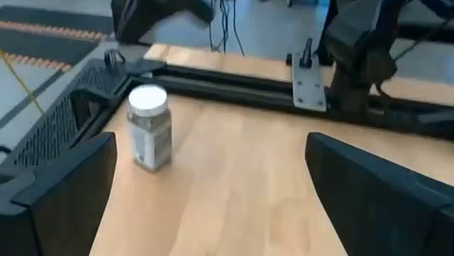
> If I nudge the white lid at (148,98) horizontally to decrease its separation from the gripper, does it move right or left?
right
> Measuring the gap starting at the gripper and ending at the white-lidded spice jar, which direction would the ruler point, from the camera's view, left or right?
left
